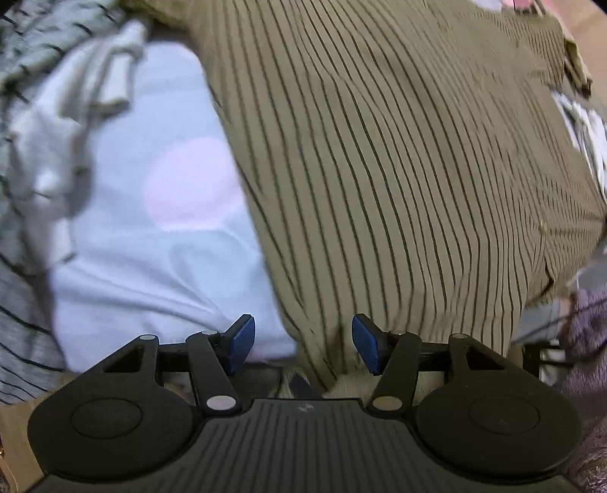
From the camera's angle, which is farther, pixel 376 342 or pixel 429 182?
pixel 429 182

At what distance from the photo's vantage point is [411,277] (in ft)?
0.614

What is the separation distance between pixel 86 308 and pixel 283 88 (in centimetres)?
20.2

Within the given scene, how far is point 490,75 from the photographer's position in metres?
0.252

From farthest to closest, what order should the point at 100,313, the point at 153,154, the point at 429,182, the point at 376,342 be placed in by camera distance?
the point at 429,182
the point at 153,154
the point at 100,313
the point at 376,342

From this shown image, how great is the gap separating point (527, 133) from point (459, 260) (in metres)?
0.232

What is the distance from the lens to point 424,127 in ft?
0.676

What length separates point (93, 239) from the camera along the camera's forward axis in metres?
0.142

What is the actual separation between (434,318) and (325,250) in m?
0.095

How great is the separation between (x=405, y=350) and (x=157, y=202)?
156 mm

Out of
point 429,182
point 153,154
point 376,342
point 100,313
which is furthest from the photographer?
point 429,182

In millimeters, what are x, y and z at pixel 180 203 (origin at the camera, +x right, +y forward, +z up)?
(-77, 160, 30)

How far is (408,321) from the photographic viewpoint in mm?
183

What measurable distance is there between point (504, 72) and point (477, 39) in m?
0.066

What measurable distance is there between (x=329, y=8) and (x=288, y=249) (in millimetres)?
259

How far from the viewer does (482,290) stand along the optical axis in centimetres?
19.8

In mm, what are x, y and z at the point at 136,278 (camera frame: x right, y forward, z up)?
(-101, 146, -15)

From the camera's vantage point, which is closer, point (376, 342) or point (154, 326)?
point (376, 342)

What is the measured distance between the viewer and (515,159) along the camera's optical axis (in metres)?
0.237

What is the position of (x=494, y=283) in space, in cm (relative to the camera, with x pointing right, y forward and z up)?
(15.9, 20.2, -2.6)

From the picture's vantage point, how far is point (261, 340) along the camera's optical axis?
0.529ft

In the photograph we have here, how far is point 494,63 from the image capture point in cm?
26.6

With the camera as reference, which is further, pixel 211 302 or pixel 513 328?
pixel 513 328
